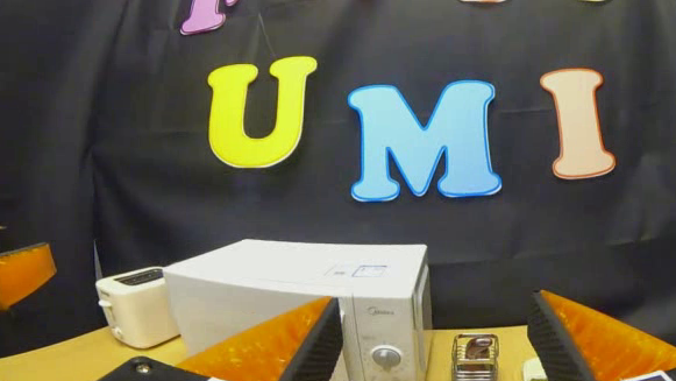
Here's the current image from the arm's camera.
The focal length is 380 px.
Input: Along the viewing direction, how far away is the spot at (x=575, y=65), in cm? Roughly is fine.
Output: 72 cm.
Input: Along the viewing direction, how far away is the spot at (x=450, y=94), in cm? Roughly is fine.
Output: 82 cm.
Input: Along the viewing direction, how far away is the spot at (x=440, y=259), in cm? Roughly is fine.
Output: 84 cm.
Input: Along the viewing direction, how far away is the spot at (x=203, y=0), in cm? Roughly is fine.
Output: 100 cm.
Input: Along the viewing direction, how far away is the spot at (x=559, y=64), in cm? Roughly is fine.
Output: 74 cm.
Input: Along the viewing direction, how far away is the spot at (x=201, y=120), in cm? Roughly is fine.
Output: 100 cm.
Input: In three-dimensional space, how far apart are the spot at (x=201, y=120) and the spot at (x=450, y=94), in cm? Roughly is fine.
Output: 68 cm.
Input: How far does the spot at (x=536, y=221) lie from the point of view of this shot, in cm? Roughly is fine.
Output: 77 cm.
